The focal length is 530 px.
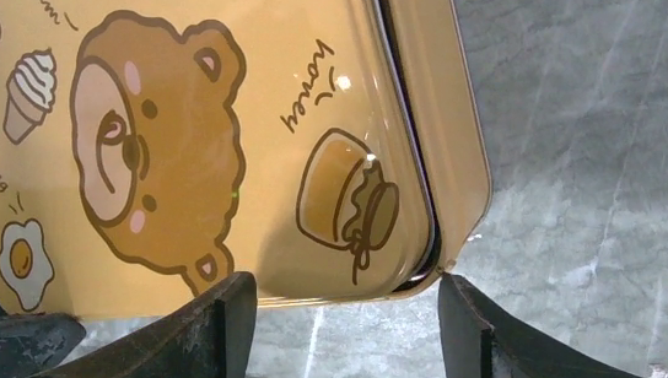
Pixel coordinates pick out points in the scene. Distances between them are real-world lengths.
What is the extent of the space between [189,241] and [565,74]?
12.9 centimetres

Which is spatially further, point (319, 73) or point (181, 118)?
point (181, 118)

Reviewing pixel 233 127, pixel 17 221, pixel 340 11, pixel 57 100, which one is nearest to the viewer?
pixel 340 11

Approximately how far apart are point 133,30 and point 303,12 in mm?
58

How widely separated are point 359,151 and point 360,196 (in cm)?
1.2

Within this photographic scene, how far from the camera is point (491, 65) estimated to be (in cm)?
17.7

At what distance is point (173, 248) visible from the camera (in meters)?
0.169

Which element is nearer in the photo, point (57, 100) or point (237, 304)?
point (237, 304)

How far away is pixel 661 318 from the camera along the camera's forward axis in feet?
0.563

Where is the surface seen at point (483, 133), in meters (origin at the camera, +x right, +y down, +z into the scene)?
(0.052, -0.019, 0.184)

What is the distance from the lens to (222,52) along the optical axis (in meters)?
0.145

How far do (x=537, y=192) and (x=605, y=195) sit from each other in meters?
0.022

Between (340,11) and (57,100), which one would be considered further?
(57,100)

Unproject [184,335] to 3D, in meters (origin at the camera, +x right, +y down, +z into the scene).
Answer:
(-0.028, 0.027, 0.099)

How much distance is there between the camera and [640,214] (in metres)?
0.167

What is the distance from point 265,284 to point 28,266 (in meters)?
0.105

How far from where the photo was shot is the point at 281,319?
9.60 inches

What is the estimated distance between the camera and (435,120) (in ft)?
0.471

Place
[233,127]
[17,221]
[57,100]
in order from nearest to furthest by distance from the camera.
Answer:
[233,127], [57,100], [17,221]

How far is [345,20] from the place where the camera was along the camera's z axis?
0.125 m

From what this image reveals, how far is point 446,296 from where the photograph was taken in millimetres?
127

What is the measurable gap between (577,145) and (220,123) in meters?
0.113

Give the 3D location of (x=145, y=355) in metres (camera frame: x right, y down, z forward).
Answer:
(-0.031, 0.028, 0.089)
